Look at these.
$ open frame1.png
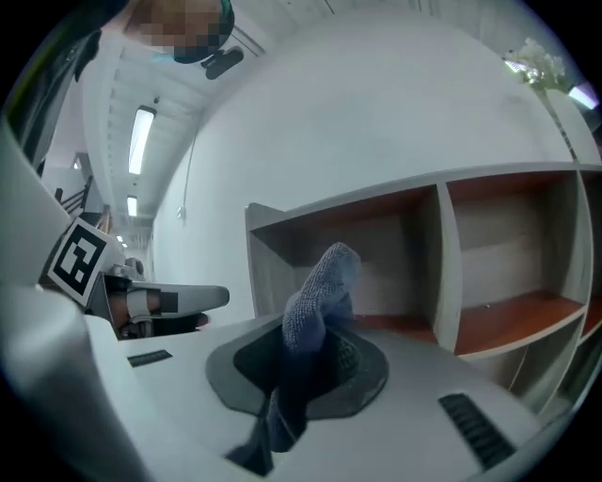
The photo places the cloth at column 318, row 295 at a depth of 8 centimeters.
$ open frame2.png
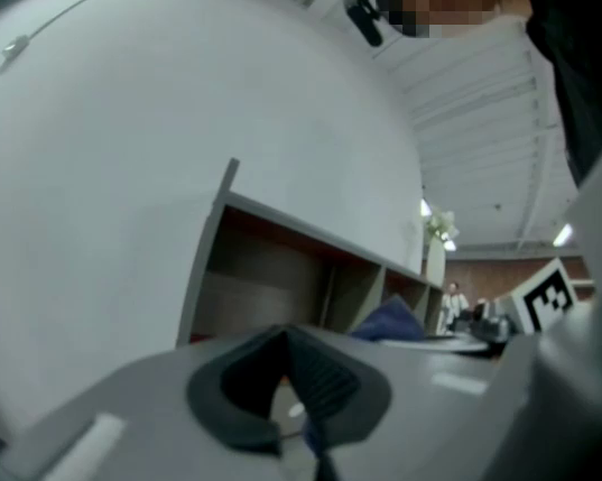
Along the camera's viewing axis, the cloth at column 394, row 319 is 16 centimeters out.
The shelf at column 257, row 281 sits 31 centimeters from the camera.
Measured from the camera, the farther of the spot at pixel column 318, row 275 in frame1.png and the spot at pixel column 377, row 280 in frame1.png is the spot at pixel column 377, row 280 in frame1.png.
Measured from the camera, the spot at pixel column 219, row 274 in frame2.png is 27 centimeters away.
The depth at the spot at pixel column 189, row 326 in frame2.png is 13 centimeters.
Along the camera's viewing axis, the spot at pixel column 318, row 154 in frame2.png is 43 centimeters out.
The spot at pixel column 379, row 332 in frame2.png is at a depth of 15 centimeters.
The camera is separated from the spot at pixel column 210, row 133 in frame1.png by 78 centimeters.
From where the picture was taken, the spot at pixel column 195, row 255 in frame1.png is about 74 centimeters away.
